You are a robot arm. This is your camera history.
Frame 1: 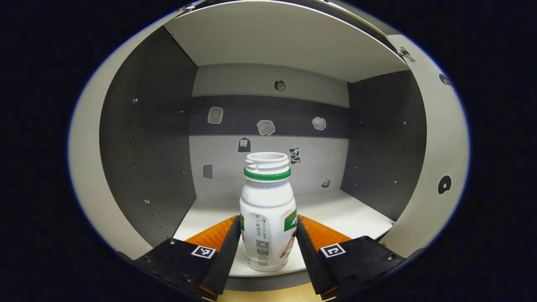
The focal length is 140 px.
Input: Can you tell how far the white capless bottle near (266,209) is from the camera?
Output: 8.7 cm
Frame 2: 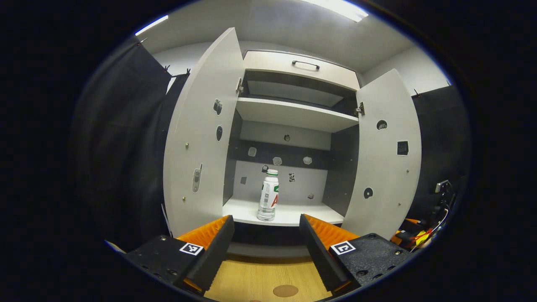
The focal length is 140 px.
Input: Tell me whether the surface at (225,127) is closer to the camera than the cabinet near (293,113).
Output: Yep
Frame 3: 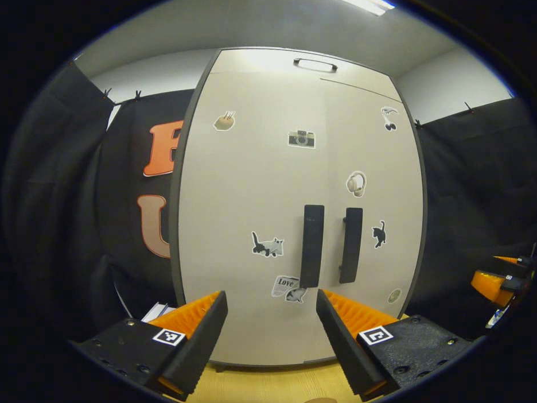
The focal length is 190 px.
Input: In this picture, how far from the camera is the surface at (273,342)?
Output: 27.5 cm
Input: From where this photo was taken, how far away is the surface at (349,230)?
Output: 26.1 cm
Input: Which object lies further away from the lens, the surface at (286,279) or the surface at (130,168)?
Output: The surface at (130,168)
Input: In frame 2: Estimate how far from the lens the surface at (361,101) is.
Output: 37.7 cm
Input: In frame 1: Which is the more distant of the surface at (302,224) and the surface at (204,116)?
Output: The surface at (204,116)
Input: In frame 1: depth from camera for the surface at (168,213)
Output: 16.8 cm
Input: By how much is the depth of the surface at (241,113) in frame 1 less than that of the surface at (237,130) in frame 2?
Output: 26.4 cm
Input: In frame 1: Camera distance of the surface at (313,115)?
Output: 35.0 cm
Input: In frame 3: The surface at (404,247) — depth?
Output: 30.0 cm
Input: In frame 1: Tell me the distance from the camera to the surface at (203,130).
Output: 30.7 cm
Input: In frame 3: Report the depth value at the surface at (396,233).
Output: 30.0 cm
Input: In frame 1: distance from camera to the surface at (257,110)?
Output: 32.2 cm
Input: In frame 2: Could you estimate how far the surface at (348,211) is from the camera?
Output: 38.9 cm
